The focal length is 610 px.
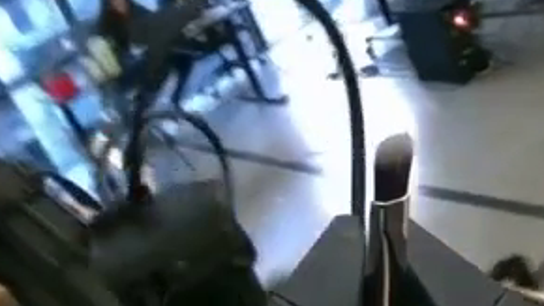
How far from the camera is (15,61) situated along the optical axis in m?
4.125

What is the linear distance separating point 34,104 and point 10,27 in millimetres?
518

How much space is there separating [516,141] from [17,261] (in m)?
2.666

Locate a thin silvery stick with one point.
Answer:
(385, 194)

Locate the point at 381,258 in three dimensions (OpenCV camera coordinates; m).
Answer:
(0.017, 0.016, 0.093)

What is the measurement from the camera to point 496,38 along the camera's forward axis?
3723mm

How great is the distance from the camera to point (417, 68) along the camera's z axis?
151.76 inches

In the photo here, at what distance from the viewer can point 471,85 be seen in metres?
3.499

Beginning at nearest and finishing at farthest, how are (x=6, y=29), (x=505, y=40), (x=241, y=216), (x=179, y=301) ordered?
(x=179, y=301) → (x=241, y=216) → (x=505, y=40) → (x=6, y=29)

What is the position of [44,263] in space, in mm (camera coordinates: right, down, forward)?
(-133, 65, 370)

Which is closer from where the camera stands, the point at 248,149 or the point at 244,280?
the point at 244,280

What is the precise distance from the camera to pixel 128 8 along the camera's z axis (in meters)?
4.316

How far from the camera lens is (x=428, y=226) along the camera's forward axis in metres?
2.447

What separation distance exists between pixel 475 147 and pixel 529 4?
1.129 meters

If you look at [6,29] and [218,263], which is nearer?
[218,263]

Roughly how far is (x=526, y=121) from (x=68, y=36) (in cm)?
301.2

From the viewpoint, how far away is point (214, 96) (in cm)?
519.2

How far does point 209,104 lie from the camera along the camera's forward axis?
17.189ft
